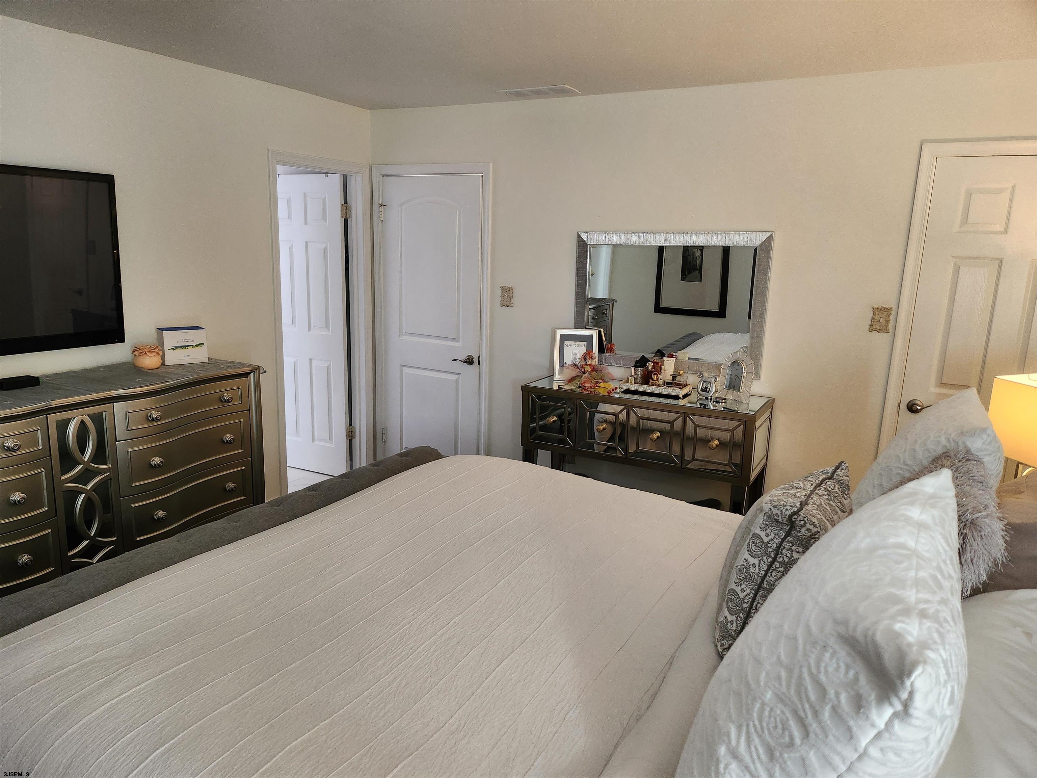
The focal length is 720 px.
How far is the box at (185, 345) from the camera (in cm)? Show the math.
Edges: (158, 342), (206, 342)
Actual span ≈ 23.2 cm
Apparent span = 206 − 158 = 48 px
Distance = focal length × actual span / apparent span = 720 × 23.2 / 48 = 348.0 cm
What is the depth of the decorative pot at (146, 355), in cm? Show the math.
Edges: (131, 354), (162, 354)
Actual span ≈ 13.9 cm
Apparent span = 162 − 131 = 31 px
Distance = focal length × actual span / apparent span = 720 × 13.9 / 31 = 322.8 cm
